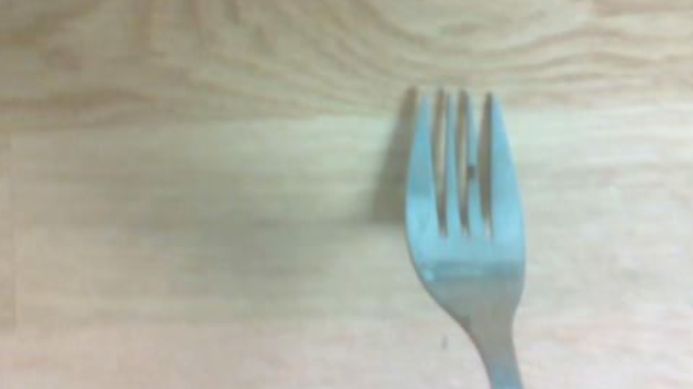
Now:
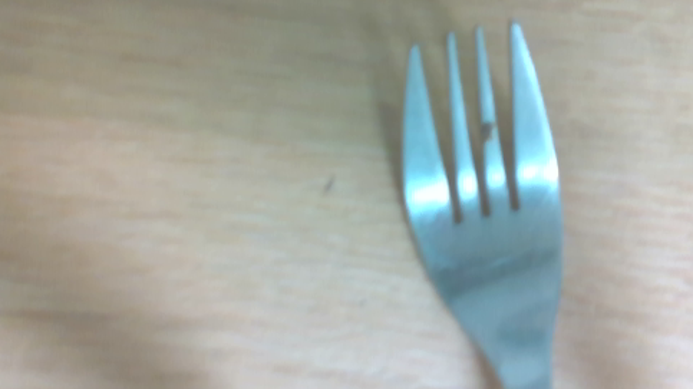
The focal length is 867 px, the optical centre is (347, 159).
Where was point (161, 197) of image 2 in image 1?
[320, 370]
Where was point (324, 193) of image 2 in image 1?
[442, 350]
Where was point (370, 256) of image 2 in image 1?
out of view
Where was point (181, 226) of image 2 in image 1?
out of view
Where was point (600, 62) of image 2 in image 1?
[637, 222]
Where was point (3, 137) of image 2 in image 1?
[199, 340]
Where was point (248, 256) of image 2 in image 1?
out of view
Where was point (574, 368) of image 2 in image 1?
out of view
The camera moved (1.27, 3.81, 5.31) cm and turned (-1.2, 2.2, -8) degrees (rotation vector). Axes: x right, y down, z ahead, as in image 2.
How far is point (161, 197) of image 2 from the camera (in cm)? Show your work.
In image 1: (320, 370)
Lens distortion: small
Without the rotation = (320, 370) rotated by (1.2, -2.2, 8) degrees = (259, 343)
Disparity in y = 343 − 197 = 146 px
Pixels from centre = 343 − 159 = 184 px
Depth = (focal length × move down − pixels from centre × move ahead) ÷ disparity = (867 × 3.81 − 184 × 5.31) ÷ 146 = (3303.27 − 977.04) ÷ 146 = 2326.23 ÷ 146 = 15.9 cm
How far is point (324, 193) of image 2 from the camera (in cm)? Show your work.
In image 1: (442, 350)
Lens distortion: small
Without the rotation = (442, 350) rotated by (1.2, -2.2, 8) degrees = (382, 340)
Disparity in y = 340 − 193 = 147 px
Pixels from centre = 340 − 159 = 181 px
Depth = (focal length × move down − pixels from centre × move ahead) ÷ disparity = (867 × 3.81 − 181 × 5.31) ÷ 147 = (3303.27 − 961.11) ÷ 147 = 2342.16 ÷ 147 = 15.9 cm
